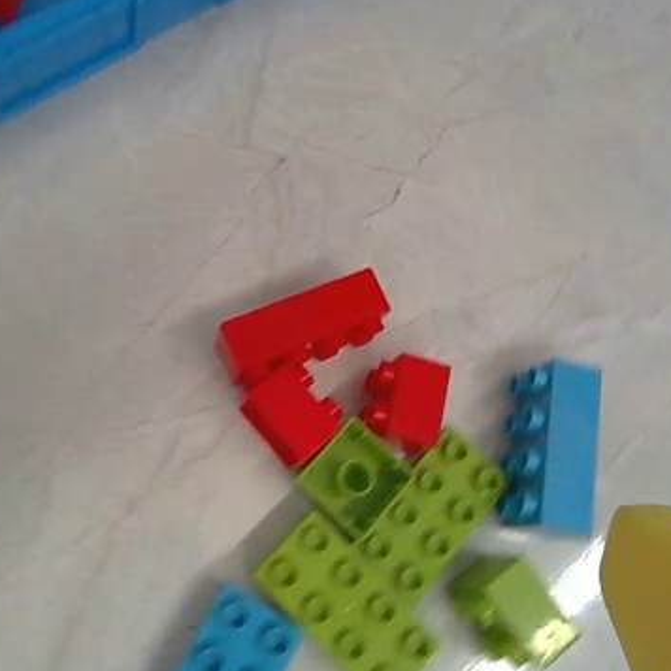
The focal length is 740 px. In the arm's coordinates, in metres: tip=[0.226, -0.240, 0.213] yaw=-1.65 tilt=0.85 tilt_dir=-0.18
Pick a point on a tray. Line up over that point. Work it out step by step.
Tray: pixel (46, 46)
Where the gripper would land: (178, 565)
Offset right in the picture ≈ -0.056 m
Offset up in the picture ≈ 0.184 m
Picture right, in the arm's axes = (cos(yaw), sin(yaw)) = (cos(-1.65), sin(-1.65)) = (-0.079, -0.997)
Picture up, in the arm's axes = (-sin(yaw), cos(yaw)) = (0.997, -0.079)
Move = offset right × picture right + offset up × picture up = -0.056 × (-0.079, -0.997) + 0.184 × (0.997, -0.079) = (0.188, 0.041) m
Goal = tip + move = (0.226, -0.240) + (0.188, 0.041) = (0.414, -0.199) m
Length of the move = √(0.188² + 0.041²) = 0.192 m
Lined up before the move (within 0.02 m)? 0.192 ≥ 0.02, so no
